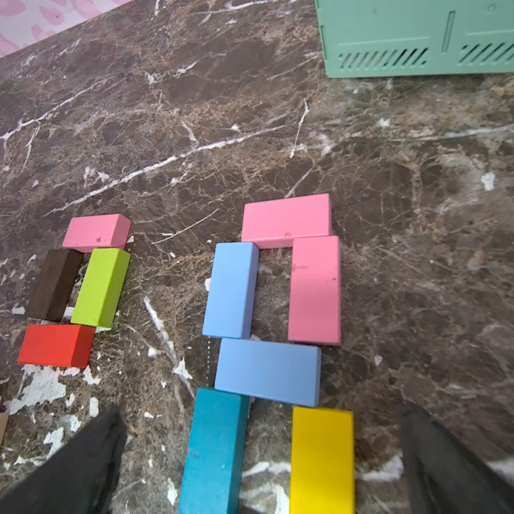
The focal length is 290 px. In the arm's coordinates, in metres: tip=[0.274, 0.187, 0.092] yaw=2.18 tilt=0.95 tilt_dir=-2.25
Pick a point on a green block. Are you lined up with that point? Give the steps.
Green block: pixel (102, 286)
Where the gripper would land, going straight down: (306, 414)
Offset right in the picture ≈ -0.161 m
Offset up in the picture ≈ 0.083 m
Picture right, in the arm's axes = (cos(yaw), sin(yaw)) = (cos(2.18), sin(2.18)) = (-0.572, 0.820)
Picture up, in the arm's axes = (-sin(yaw), cos(yaw)) = (-0.820, -0.572)
Move = offset right * picture right + offset up * picture up = -0.161 * (-0.572, 0.820) + 0.083 * (-0.820, -0.572) = (0.024, -0.179) m
Goal = tip + move = (0.274, 0.187) + (0.024, -0.179) = (0.298, 0.008) m
Length of the move = sqrt(0.024^2 + (-0.179)^2) = 0.181 m
Lined up (within 0.02 m)? 0.181 >= 0.02, so no
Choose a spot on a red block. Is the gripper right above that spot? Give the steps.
Red block: pixel (56, 345)
Where the gripper would land, going straight down: (306, 414)
Offset right in the picture ≈ -0.197 m
Offset up in the picture ≈ 0.041 m
Picture right, in the arm's axes = (cos(yaw), sin(yaw)) = (cos(2.18), sin(2.18)) = (-0.572, 0.820)
Picture up, in the arm's axes = (-sin(yaw), cos(yaw)) = (-0.820, -0.572)
Move = offset right * picture right + offset up * picture up = -0.197 * (-0.572, 0.820) + 0.041 * (-0.820, -0.572) = (0.079, -0.185) m
Goal = tip + move = (0.274, 0.187) + (0.079, -0.185) = (0.353, 0.002) m
Length of the move = sqrt(0.079^2 + (-0.185)^2) = 0.201 m
Lined up (within 0.02 m)? 0.201 >= 0.02, so no
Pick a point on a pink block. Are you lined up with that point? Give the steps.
Pink block: pixel (316, 252)
Where the gripper would land, going straight down: (306, 414)
Offset right in the picture ≈ 0.013 m
Offset up in the picture ≈ 0.085 m
Picture right, in the arm's axes = (cos(yaw), sin(yaw)) = (cos(2.18), sin(2.18)) = (-0.572, 0.820)
Picture up, in the arm's axes = (-sin(yaw), cos(yaw)) = (-0.820, -0.572)
Move = offset right * picture right + offset up * picture up = 0.013 * (-0.572, 0.820) + 0.085 * (-0.820, -0.572) = (-0.077, -0.038) m
Goal = tip + move = (0.274, 0.187) + (-0.077, -0.038) = (0.197, 0.149) m
Length of the move = sqrt((-0.077)^2 + (-0.038)^2) = 0.086 m
Lined up (within 0.02 m)? 0.086 >= 0.02, so no
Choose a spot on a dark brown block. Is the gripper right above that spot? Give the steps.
Dark brown block: pixel (61, 263)
Where the gripper would land, going straight down: (306, 414)
Offset right in the picture ≈ -0.214 m
Offset up in the picture ≈ 0.109 m
Picture right, in the arm's axes = (cos(yaw), sin(yaw)) = (cos(2.18), sin(2.18)) = (-0.572, 0.820)
Picture up, in the arm's axes = (-sin(yaw), cos(yaw)) = (-0.820, -0.572)
Move = offset right * picture right + offset up * picture up = -0.214 * (-0.572, 0.820) + 0.109 * (-0.820, -0.572) = (0.033, -0.238) m
Goal = tip + move = (0.274, 0.187) + (0.033, -0.238) = (0.307, -0.051) m
Length of the move = sqrt(0.033^2 + (-0.238)^2) = 0.240 m
Lined up (within 0.02 m)? 0.240 >= 0.02, so no
